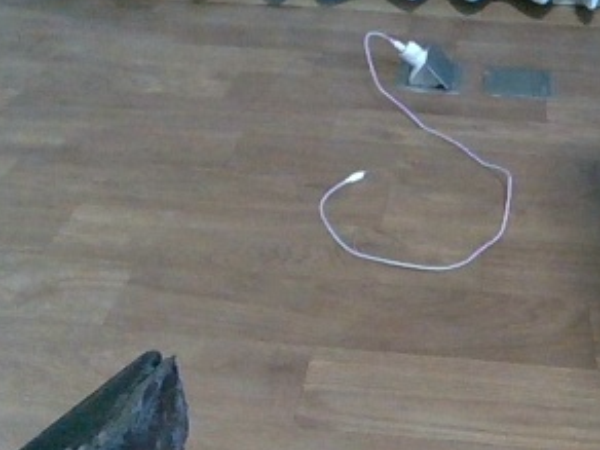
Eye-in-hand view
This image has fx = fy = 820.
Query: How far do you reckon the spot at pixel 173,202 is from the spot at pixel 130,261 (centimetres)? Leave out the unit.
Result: 13.8
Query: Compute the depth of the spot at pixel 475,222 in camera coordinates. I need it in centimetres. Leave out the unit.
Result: 107.9
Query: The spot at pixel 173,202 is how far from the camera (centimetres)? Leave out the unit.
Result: 116.2
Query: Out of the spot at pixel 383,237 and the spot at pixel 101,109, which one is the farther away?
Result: spot at pixel 101,109
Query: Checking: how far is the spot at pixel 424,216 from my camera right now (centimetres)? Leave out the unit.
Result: 110.0
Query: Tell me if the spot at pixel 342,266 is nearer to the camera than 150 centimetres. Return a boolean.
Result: true
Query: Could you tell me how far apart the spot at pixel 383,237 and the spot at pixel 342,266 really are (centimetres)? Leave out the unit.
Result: 8.0
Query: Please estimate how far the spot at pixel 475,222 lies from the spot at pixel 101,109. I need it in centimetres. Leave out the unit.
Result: 67.9
